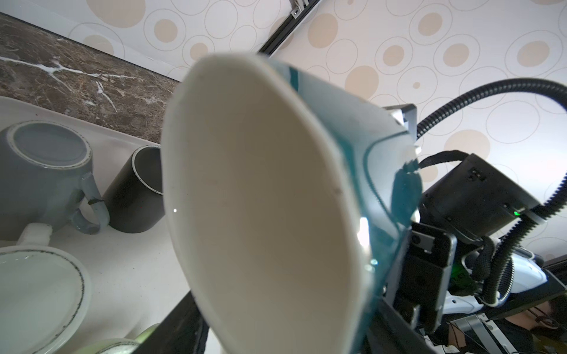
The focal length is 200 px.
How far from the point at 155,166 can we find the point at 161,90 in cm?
36.3

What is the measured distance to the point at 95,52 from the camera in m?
0.420

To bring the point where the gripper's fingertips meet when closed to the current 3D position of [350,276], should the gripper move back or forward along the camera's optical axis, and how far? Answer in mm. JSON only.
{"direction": "back", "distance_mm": 38}

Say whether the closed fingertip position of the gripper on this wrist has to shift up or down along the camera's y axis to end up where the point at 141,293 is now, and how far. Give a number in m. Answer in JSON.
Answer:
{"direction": "down", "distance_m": 0.090}

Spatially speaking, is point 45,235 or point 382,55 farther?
point 382,55

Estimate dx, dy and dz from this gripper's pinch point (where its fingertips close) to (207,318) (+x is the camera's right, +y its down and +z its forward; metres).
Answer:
(-0.024, -0.007, -0.028)

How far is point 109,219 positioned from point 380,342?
29.2 cm

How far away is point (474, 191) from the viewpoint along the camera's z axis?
16.5cm

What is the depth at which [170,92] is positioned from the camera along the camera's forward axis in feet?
1.803

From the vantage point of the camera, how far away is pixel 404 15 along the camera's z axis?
1.969ft

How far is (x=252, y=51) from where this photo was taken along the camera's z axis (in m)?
0.737

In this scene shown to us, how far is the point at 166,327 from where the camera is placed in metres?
0.065

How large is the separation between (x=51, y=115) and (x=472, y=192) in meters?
0.512

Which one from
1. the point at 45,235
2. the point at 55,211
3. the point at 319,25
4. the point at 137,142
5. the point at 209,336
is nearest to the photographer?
the point at 45,235

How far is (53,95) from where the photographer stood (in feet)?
1.011

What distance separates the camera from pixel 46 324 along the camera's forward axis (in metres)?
0.139

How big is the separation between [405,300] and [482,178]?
115mm

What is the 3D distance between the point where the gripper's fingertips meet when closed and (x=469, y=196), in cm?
17.9

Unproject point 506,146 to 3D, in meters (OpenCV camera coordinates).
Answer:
(0.616, -0.079, 0.541)

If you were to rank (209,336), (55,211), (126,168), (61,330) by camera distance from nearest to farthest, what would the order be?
1. (61,330)
2. (55,211)
3. (126,168)
4. (209,336)

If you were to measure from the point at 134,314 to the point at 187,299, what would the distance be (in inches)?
9.60

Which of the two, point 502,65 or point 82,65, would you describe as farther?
point 502,65

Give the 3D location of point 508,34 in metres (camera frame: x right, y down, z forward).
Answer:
(0.597, -0.351, 0.521)

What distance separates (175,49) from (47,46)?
0.281 metres

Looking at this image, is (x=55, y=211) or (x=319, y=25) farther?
(x=319, y=25)

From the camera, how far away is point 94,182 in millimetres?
207

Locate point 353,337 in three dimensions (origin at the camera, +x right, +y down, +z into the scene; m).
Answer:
(0.021, 0.044, 0.058)
